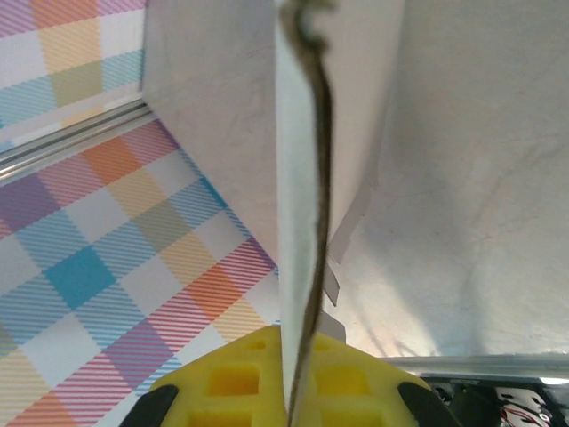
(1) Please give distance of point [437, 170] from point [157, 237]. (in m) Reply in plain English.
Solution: The 3D distance between point [437, 170] and point [157, 237] comes to 0.549 metres.
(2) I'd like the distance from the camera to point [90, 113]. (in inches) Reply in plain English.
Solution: Along the camera's viewing axis, point [90, 113] is 27.3 inches out.
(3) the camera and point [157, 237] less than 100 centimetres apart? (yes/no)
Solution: Yes.
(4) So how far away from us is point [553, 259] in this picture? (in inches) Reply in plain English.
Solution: Looking through the camera, point [553, 259] is about 12.7 inches away.
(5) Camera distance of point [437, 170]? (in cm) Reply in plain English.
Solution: The camera sees point [437, 170] at a depth of 35.6 centimetres.
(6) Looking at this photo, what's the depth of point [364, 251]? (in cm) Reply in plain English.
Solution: The camera sees point [364, 251] at a depth of 50.5 centimetres.
